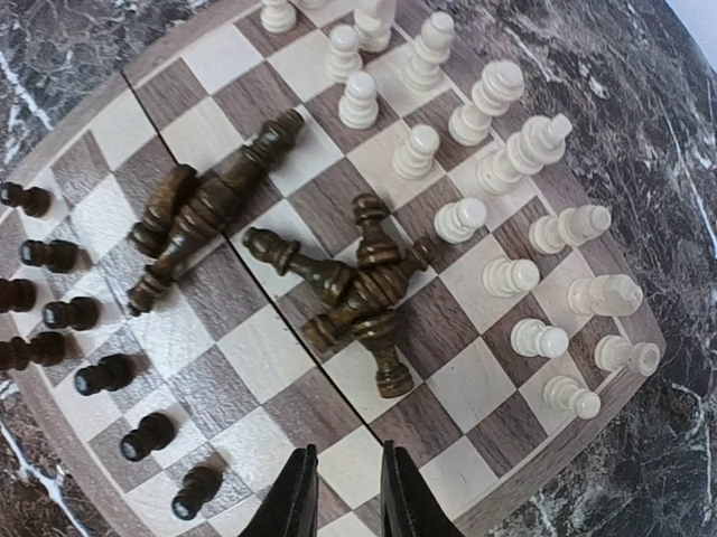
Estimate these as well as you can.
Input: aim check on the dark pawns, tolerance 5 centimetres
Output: No.
